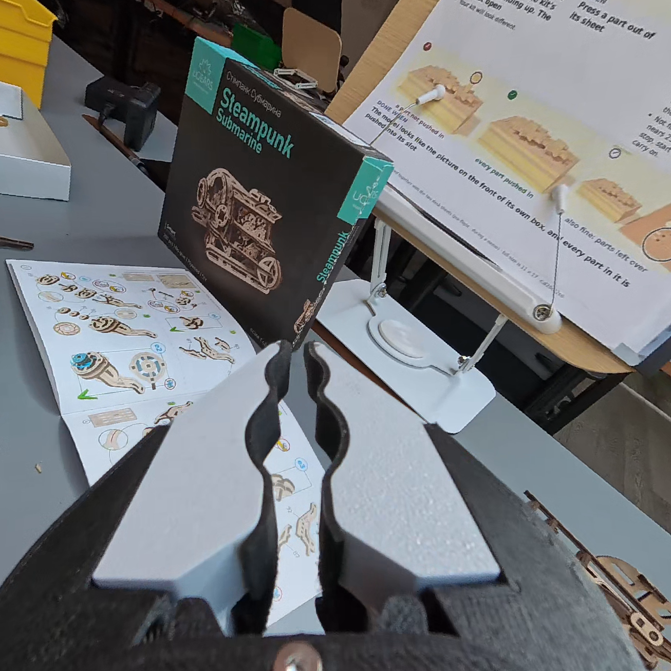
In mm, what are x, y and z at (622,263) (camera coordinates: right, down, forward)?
(192, -46, 304)

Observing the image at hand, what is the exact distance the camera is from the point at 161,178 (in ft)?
1.764

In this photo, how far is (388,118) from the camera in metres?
0.378

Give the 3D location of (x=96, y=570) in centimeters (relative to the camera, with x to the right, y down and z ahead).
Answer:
(-3.8, 3.7, 5.9)

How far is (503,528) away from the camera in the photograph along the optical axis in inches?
2.78

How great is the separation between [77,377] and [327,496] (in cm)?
21.8

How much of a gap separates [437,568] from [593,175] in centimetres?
33.5

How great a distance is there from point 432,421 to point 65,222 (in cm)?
38.0

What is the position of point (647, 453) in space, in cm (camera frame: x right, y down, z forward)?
(190.1, 75.1, 263.7)

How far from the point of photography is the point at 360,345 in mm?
433

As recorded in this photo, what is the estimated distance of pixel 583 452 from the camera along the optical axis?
2235 millimetres

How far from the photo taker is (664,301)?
0.293 meters

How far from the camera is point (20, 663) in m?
0.046

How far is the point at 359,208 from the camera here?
0.283 m

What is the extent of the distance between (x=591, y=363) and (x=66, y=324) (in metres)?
0.360

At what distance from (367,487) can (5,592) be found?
6.1 cm

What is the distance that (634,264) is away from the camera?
30.2 cm

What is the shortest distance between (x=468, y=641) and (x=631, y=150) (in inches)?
13.92
